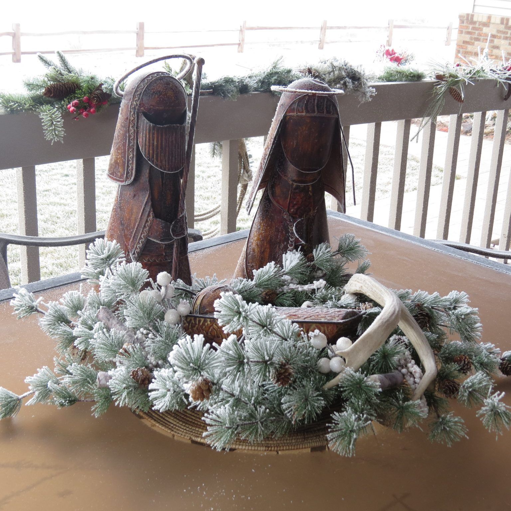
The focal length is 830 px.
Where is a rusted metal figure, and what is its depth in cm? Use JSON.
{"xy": [154, 169], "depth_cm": 154.4}
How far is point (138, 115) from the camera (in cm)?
150.8
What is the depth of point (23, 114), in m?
2.356
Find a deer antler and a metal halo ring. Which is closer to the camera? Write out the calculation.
Deer antler: at (384, 330), depth ~ 126.5 cm
Metal halo ring: at (153, 61), depth ~ 155.6 cm
Compare the depths: 126.5 < 155.6
Closer: deer antler
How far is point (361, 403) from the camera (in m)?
1.245
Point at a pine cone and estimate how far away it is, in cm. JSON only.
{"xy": [60, 90], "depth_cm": 230.4}
